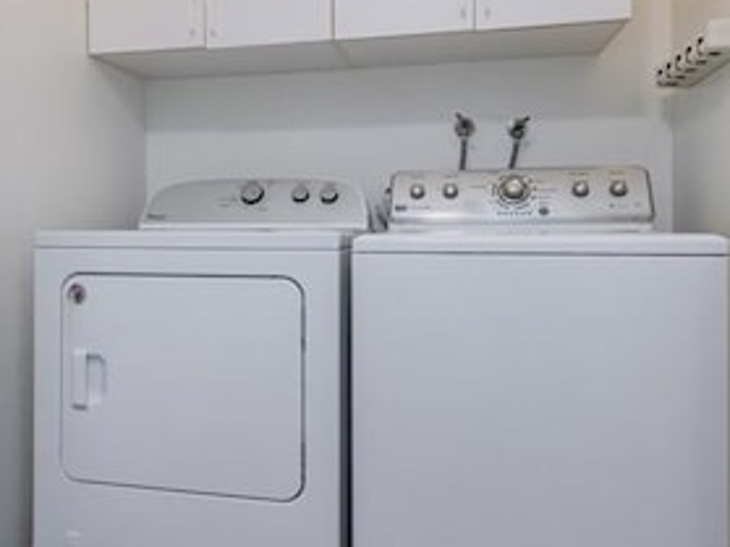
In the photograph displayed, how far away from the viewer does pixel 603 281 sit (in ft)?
4.69

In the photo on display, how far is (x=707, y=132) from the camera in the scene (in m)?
1.94

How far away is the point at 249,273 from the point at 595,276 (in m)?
0.74

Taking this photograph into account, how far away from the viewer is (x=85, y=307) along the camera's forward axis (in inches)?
65.5

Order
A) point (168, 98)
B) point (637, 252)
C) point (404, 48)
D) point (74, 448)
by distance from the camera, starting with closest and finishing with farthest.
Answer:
point (637, 252) < point (74, 448) < point (404, 48) < point (168, 98)

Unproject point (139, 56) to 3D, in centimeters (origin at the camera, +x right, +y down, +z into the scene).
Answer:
(-73, -70, 210)

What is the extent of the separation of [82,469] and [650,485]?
1281 millimetres

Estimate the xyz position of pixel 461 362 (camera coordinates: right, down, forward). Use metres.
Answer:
(0.19, 0.18, 1.49)

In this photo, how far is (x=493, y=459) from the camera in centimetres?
149

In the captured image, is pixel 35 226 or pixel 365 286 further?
pixel 35 226

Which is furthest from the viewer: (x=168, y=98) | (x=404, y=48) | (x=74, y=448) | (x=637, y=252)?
(x=168, y=98)

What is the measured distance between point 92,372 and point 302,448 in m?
0.56

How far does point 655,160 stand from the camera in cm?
225

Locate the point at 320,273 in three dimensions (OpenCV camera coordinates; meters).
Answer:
(-0.11, 0.00, 1.57)

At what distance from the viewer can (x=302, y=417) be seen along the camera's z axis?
1.59 metres

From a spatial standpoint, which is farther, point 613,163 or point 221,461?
point 613,163

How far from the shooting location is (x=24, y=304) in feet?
5.98

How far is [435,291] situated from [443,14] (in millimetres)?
861

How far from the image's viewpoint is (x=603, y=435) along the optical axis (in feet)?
4.75

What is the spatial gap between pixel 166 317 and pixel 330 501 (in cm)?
57

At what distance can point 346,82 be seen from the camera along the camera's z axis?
234 centimetres

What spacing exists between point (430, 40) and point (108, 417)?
1361 millimetres

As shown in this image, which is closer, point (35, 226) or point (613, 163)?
point (35, 226)
